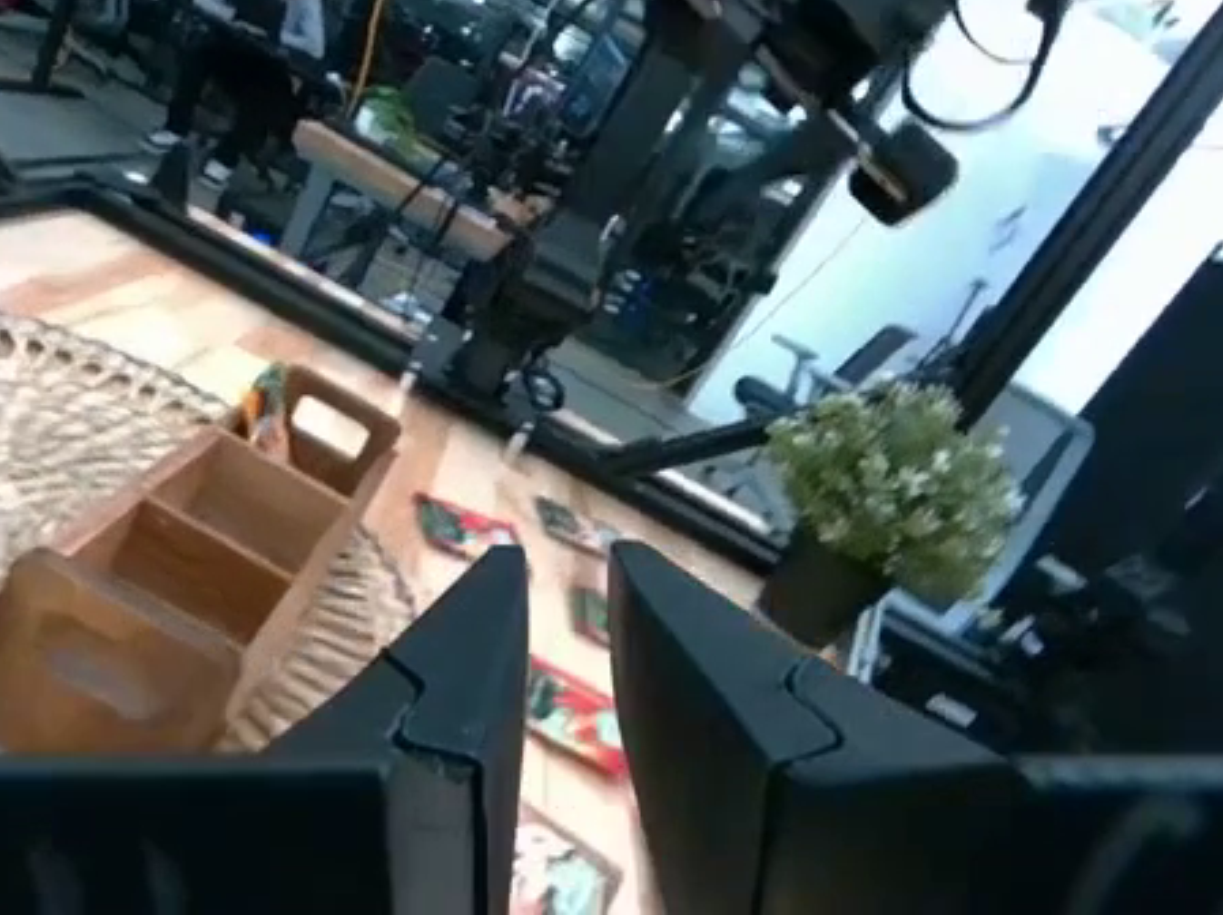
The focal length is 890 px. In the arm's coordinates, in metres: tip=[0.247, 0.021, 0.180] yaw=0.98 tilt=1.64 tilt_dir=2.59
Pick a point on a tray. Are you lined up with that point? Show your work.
Tray: at (175, 575)
Going straight down, the gripper lands: below the image
Gap right in the image ≈ -0.068 m
Gap up in the image ≈ 0.198 m
Image right, in the arm's axes = (cos(yaw), sin(yaw)) = (cos(0.98), sin(0.98)) = (0.557, 0.830)
Image up, in the arm's axes = (-sin(yaw), cos(yaw)) = (-0.830, 0.557)
Move = gap right · image right + gap up · image up = -0.068 · (0.557, 0.830) + 0.198 · (-0.830, 0.557) = (-0.202, 0.054) m
Target = tip + move = (0.247, 0.021) + (-0.202, 0.054) = (0.045, 0.075) m
Distance to move = √((-0.202)² + 0.054²) = 0.209 m
Lined up (within 0.02 m)? 0.209 ≥ 0.02, so no
